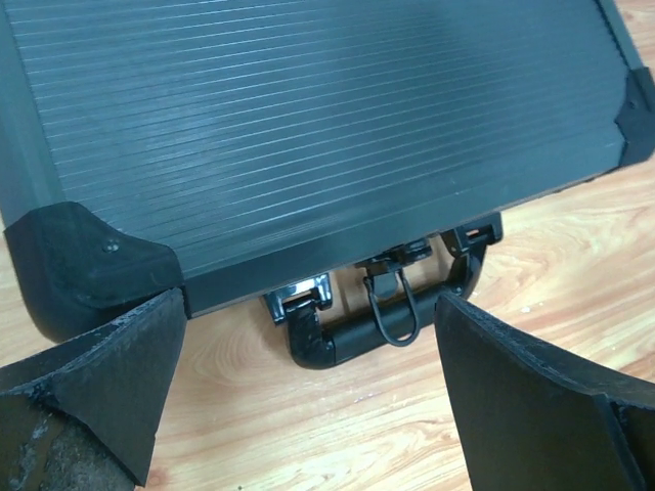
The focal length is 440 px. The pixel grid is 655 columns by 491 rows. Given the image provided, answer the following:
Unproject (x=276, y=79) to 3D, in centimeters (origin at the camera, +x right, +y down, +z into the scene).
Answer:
(-2.1, -6.8, 18.1)

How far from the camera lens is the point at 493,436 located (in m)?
0.104

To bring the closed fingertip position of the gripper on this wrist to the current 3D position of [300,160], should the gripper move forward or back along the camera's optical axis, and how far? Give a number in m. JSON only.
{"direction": "forward", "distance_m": 0.027}

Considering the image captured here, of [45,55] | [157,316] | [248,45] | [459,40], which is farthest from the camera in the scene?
[459,40]

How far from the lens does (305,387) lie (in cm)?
26.9

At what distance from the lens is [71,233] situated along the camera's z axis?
0.141 metres

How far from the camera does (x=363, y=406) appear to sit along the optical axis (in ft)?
0.918

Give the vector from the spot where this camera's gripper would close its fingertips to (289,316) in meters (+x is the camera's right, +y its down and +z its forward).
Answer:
(-0.014, 0.018, 0.082)

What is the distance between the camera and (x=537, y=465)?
85 millimetres

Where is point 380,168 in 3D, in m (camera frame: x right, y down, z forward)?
(0.022, -0.033, 0.189)

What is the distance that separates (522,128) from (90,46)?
0.643 feet

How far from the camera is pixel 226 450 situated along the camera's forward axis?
248mm

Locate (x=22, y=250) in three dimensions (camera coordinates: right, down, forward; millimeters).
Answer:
(-99, 1, 139)

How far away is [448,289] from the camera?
289 millimetres

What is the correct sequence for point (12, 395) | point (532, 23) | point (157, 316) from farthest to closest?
point (532, 23) > point (157, 316) > point (12, 395)

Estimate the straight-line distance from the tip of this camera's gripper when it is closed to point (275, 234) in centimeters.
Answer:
3.2

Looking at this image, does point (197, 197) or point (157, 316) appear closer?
point (157, 316)

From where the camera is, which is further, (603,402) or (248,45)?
(248,45)

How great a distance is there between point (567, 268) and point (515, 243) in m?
0.053

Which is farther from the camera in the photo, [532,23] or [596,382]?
[532,23]

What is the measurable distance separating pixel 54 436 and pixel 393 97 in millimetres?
177

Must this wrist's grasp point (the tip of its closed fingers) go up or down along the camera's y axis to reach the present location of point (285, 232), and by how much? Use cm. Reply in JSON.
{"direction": "up", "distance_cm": 2.4}

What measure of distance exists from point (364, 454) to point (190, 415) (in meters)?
0.110

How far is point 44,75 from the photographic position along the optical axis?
0.496ft

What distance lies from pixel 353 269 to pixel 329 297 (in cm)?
6.0

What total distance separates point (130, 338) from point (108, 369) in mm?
12

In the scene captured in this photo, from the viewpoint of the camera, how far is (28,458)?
65 millimetres
